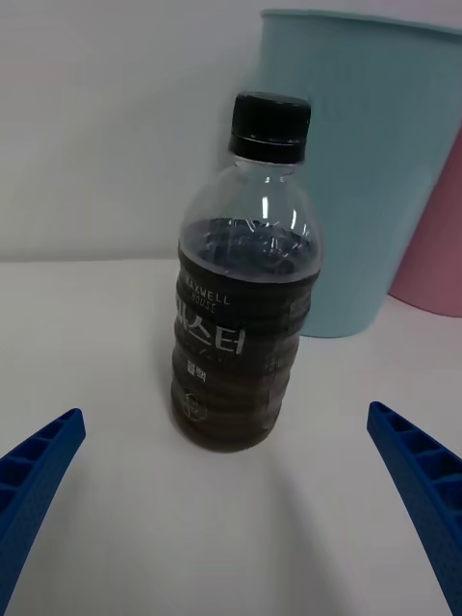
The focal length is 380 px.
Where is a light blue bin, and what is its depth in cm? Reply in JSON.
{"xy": [386, 163], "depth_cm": 25.2}
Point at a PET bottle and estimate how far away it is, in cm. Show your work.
Position in the image: (244, 289)
Edge pixels: (179, 269), (318, 276)
Size in pixels = sqrt((318 - 179)^2 + (276 - 269)^2) = 139 px
Actual size ≈ 6.3 cm
Distance from the camera = focal length * actual size / size in pixels = 380 * 6.3 / 139 = 17.2 cm
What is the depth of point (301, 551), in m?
0.180
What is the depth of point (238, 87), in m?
0.348
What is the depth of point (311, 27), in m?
0.223
